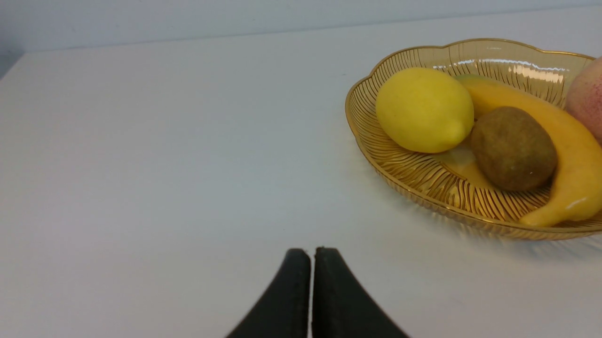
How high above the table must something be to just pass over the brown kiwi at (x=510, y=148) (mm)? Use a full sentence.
The top of the brown kiwi at (x=510, y=148) is 48 millimeters above the table.
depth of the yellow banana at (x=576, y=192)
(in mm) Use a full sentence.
Seen from the camera, the yellow banana at (x=576, y=192) lies at a depth of 275 millimeters.
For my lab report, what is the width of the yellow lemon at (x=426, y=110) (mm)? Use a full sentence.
From the image, the width of the yellow lemon at (x=426, y=110) is estimated at 76 millimeters.
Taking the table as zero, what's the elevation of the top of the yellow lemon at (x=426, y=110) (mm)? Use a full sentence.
The top of the yellow lemon at (x=426, y=110) is 61 millimeters above the table.
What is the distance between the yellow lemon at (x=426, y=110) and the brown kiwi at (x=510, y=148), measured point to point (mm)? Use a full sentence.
A string stretched from the yellow lemon at (x=426, y=110) to the brown kiwi at (x=510, y=148) would measure 65 millimeters.
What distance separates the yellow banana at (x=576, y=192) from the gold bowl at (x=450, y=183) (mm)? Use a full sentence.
The real-world distance between the yellow banana at (x=576, y=192) and the gold bowl at (x=450, y=183) is approximately 83 millimeters.
